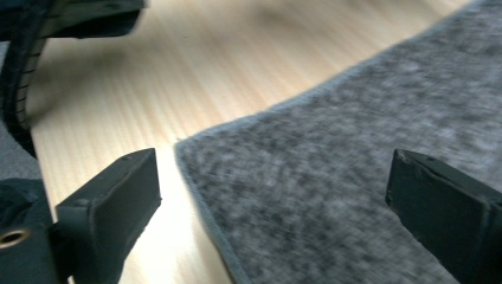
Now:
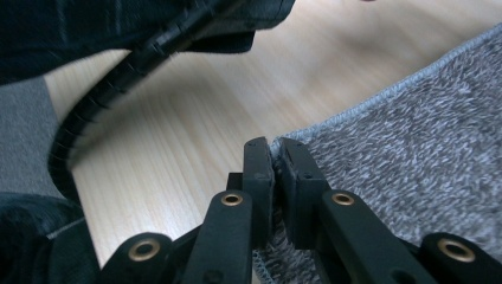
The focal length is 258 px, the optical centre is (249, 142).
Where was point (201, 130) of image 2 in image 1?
[154, 100]
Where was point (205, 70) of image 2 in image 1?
[165, 40]
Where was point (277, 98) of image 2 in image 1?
[232, 69]
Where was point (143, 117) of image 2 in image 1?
[101, 87]
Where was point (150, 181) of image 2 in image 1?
[102, 147]
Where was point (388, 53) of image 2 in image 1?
[355, 23]
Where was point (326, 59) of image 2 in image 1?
[288, 29]
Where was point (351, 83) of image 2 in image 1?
[309, 54]
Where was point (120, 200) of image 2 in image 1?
[72, 164]
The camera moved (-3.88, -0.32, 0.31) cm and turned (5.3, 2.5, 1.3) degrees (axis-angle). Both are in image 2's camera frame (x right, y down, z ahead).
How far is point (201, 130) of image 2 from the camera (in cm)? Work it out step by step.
In image 1: (154, 100)
Lens distortion: small
Without the rotation = (154, 100) rotated by (-5.3, -2.5, -1.3) degrees = (141, 126)
Disparity in x = 141 − 201 = -60 px
Pixels from centre = 141 − 249 = -108 px
Depth = (focal length × move right − pixels from centre × move ahead) / disparity = (258 × (-3.88) − (-108) × 0.31) / (-60) = (-1001.04 − (-33.48)) / (-60) = -967.56 / (-60) = 16.1 cm
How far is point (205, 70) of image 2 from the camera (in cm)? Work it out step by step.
In image 1: (165, 40)
Lens distortion: small
Without the rotation = (165, 40) rotated by (-5.3, -2.5, -1.3) degrees = (153, 67)
Disparity in x = 153 − 205 = -52 px
Pixels from centre = 153 − 249 = -96 px
Depth = (focal length × move right − pixels from centre × move ahead) / disparity = (258 × (-3.88) − (-96) × 0.31) / (-52) = (-1001.04 − (-29.76)) / (-52) = -971.28 / (-52) = 18.7 cm
